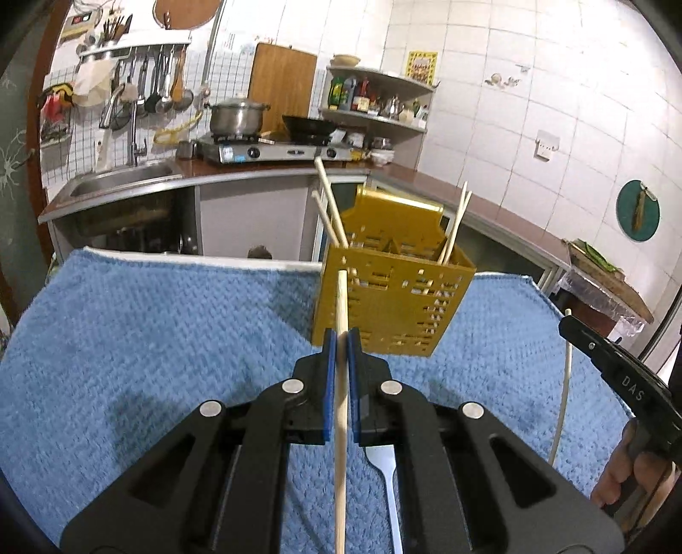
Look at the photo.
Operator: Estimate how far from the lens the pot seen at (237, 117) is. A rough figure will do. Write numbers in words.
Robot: Ninety centimetres
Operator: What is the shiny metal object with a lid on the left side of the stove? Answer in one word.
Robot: Pot
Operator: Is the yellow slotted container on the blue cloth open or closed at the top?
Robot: Open at the top
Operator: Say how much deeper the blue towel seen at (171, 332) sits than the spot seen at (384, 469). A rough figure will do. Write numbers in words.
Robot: Eight centimetres
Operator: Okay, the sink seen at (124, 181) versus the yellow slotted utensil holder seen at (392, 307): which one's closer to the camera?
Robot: The yellow slotted utensil holder
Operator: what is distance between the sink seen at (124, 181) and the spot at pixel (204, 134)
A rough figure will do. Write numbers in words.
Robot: Sixty-two centimetres
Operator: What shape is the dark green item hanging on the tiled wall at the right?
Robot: Round
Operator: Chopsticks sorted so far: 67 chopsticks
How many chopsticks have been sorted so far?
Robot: 67 chopsticks
